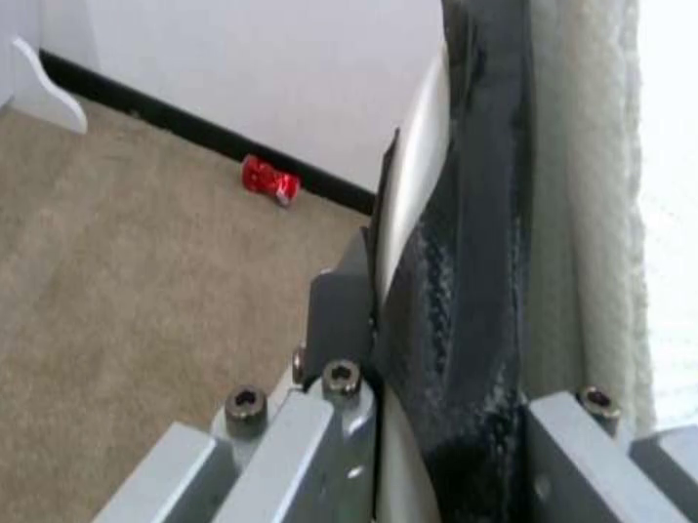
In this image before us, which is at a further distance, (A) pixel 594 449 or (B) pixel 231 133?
(B) pixel 231 133

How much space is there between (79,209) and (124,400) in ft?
1.09

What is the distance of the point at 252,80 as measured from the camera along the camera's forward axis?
1079mm

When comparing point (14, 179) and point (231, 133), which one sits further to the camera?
point (231, 133)

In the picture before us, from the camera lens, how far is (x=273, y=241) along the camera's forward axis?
1.03 meters

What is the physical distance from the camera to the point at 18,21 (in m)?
0.92

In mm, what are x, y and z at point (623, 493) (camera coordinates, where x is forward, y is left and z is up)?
(68, -39, -24)

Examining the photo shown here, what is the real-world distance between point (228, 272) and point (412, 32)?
545 millimetres

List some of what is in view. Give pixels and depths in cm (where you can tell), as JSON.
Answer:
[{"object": "crushed red can", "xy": [269, 181], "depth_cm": 110.5}, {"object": "black bag", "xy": [470, 306]}]

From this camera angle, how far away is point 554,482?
3.08 inches

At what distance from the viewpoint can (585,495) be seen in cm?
7.1

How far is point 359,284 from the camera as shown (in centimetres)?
11.3

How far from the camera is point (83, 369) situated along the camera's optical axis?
2.320ft

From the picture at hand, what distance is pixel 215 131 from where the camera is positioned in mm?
1126

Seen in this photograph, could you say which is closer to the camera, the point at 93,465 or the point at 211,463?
the point at 211,463

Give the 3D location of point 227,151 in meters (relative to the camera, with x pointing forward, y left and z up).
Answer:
(1.146, 0.289, 0.197)

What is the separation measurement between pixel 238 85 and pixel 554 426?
1.09 m

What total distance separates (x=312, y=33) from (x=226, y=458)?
1.03m
